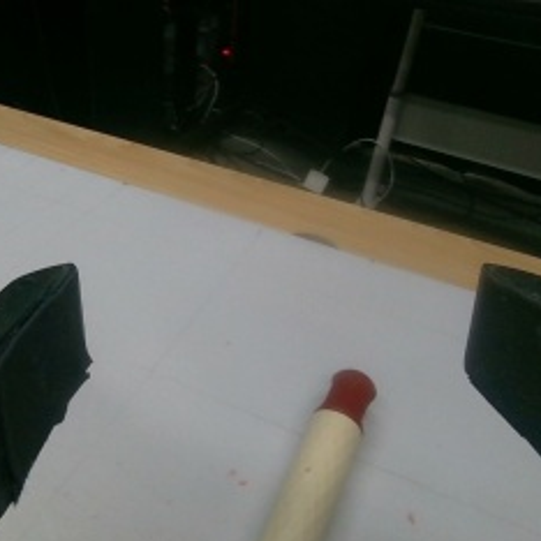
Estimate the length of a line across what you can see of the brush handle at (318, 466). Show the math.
Actual span ≈ 2.1 cm
Endpoints: (296, 457), (345, 478)
Span in the image = √((345 - 296)² + (478 - 457)²) = 53 px
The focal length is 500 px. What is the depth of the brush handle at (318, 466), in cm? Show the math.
Depth = focal length · actual span / span in the image = 500 · 2.1 / 53 = 19.8 cm
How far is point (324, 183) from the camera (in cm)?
170.7
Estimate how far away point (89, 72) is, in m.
1.496
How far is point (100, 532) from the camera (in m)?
0.195
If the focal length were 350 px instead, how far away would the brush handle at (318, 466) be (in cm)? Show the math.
Depth = focal length · actual span / span in the image = 350 · 2.1 / 53 = 13.9 cm
